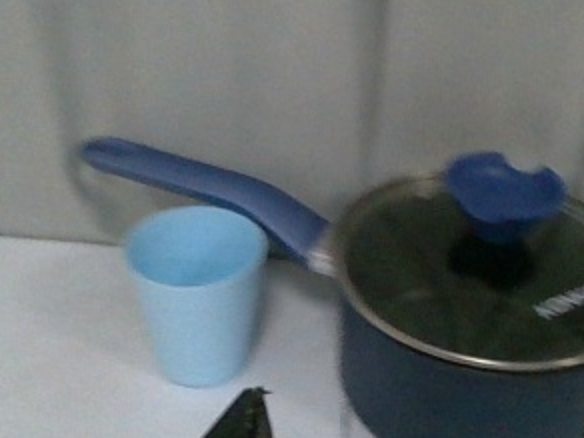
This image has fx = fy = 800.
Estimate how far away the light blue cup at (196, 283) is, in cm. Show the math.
Real span ≈ 10.6 cm
Opposite edges: (196, 207), (196, 387)
Span in the image = 387 - 207 = 180 px
Depth = focal length · real span / span in the image = 800 · 10.6 / 180 = 47.1 cm
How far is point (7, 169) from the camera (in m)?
0.523
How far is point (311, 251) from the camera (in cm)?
46.6
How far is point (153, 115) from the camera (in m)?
0.486
